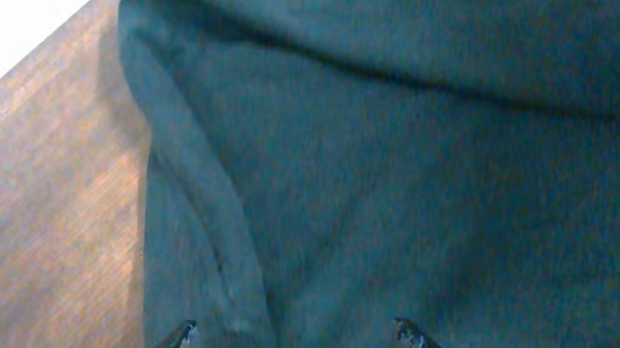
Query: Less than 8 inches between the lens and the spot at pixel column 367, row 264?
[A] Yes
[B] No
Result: [A]
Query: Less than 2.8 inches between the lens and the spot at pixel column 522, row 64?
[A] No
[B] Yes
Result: [A]
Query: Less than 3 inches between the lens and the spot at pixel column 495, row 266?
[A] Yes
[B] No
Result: [B]
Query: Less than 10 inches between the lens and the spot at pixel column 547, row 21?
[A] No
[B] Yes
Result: [B]
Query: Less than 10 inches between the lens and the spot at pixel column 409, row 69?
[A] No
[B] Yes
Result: [B]
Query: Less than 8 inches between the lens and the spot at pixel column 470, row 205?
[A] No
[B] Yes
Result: [B]
